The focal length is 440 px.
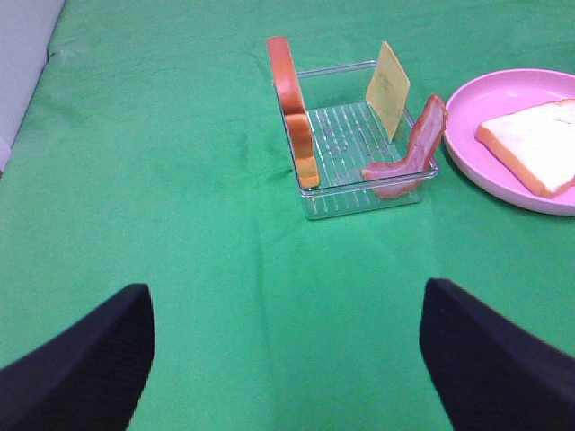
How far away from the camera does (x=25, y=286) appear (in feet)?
1.381

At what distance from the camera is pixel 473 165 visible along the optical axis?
47.3cm

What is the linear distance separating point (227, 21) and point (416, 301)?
1.779 feet

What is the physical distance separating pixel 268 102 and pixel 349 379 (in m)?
0.357

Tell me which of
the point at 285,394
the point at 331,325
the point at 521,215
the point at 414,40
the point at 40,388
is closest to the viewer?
the point at 40,388

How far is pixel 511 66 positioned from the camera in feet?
1.932

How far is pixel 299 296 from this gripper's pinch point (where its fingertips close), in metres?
0.280

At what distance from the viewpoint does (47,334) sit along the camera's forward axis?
388 mm

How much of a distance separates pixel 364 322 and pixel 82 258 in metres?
0.277

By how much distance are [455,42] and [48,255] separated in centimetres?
58.2

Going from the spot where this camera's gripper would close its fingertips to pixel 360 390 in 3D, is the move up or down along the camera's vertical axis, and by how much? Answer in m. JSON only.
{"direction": "down", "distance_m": 0.117}

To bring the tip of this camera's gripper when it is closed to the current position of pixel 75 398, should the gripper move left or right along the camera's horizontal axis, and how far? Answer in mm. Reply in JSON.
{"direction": "left", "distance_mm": 37}

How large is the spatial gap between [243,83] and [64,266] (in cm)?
32.2

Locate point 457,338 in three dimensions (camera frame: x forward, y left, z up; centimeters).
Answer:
(9.9, -3.8, -3.2)

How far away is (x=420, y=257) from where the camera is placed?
412 millimetres

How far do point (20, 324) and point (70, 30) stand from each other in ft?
1.709

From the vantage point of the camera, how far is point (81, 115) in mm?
586

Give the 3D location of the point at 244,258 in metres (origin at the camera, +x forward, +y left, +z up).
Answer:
(0.425, 0.039, -0.060)

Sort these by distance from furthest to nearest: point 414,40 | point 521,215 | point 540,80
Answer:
point 414,40
point 540,80
point 521,215

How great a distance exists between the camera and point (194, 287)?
40.8 cm

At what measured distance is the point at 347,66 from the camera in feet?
1.755

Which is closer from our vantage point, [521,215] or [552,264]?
[552,264]

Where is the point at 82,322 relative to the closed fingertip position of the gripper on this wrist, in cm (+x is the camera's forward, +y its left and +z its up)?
(-2.7, 4.3, 0.5)

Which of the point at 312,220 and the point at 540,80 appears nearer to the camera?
the point at 312,220

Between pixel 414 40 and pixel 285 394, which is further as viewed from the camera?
pixel 414 40

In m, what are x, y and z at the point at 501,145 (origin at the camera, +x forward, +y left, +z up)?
(0.463, -0.223, 0.052)

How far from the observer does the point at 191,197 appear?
47.9 cm
